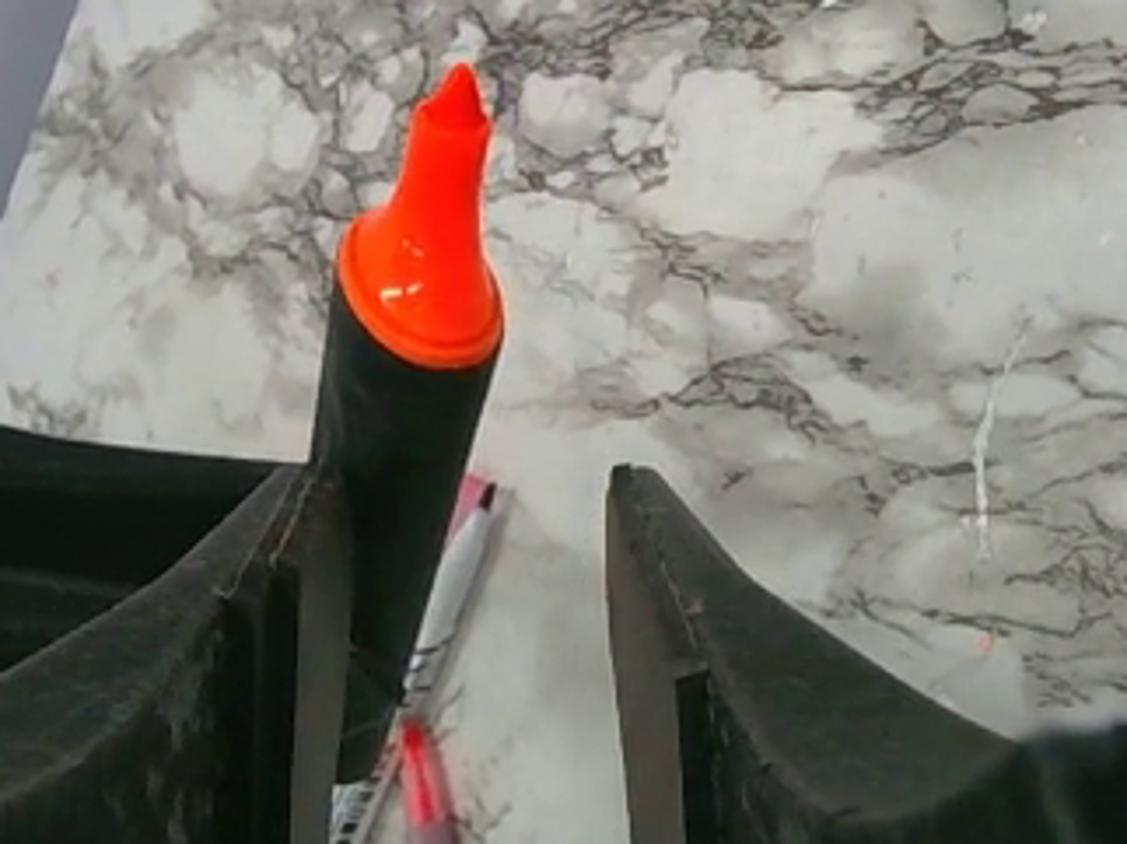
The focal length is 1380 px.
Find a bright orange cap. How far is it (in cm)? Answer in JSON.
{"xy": [411, 264], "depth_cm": 13.9}
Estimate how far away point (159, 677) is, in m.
0.088
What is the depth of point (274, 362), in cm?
44.0
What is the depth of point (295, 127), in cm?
47.3
